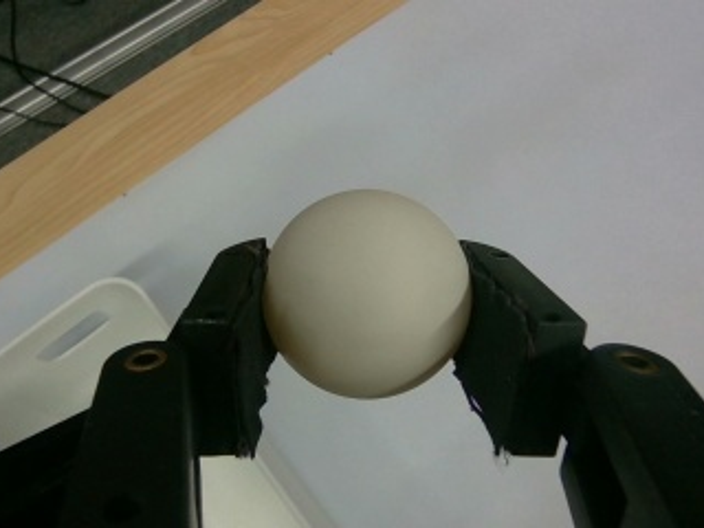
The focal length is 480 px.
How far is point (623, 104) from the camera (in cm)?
37.1
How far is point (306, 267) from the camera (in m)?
0.088
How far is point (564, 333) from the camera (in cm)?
7.2
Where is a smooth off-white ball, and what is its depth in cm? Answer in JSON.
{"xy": [366, 302], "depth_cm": 8.3}
